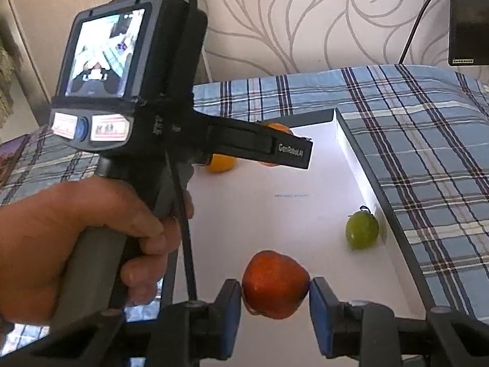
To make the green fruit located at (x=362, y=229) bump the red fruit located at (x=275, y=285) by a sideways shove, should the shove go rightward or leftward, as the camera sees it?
leftward
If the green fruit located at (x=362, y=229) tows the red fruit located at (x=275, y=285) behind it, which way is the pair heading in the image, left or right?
right
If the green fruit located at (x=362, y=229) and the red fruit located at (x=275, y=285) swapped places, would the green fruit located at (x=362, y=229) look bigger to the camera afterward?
yes
